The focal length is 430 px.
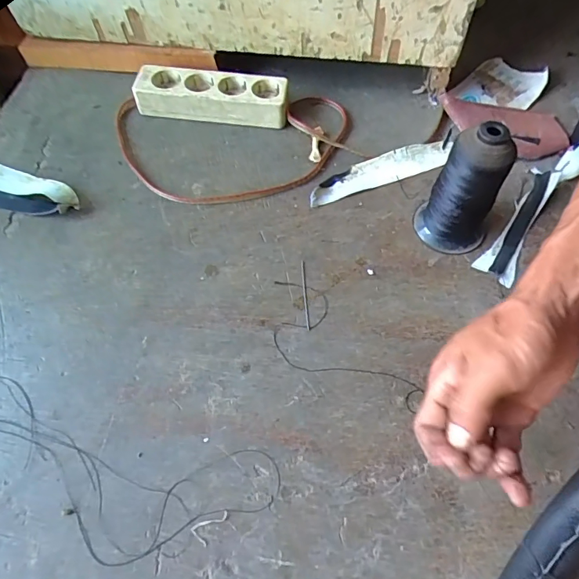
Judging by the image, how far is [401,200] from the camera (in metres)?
0.52

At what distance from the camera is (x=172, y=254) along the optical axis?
1.568 feet

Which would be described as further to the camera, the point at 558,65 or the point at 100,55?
the point at 558,65

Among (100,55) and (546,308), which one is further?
(100,55)

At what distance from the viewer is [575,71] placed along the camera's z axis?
65.9cm

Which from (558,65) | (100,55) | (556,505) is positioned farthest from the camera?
(558,65)

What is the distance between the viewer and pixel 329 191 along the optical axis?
0.52 metres

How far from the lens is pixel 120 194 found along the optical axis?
52.0 cm

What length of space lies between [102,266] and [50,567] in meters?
0.28

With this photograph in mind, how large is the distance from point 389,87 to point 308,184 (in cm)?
21.2

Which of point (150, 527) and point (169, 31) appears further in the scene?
point (169, 31)

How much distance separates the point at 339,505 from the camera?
14.29 inches

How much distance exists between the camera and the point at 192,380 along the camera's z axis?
16.28 inches

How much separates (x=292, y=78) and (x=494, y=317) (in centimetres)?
44.6

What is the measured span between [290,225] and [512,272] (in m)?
0.25

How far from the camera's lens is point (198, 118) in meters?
0.57

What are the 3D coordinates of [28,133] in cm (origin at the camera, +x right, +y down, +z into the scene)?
(-33.9, -20.2, 56.0)

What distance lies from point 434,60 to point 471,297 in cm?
31.6

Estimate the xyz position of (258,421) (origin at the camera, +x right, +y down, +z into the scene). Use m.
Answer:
(-0.028, 0.121, 0.395)

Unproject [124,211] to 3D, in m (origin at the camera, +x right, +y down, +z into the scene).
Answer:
(-0.194, -0.092, 0.509)

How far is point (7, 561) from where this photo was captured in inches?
13.43

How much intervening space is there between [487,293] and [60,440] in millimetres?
440

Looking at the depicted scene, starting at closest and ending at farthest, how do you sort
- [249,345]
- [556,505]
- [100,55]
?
[556,505], [249,345], [100,55]
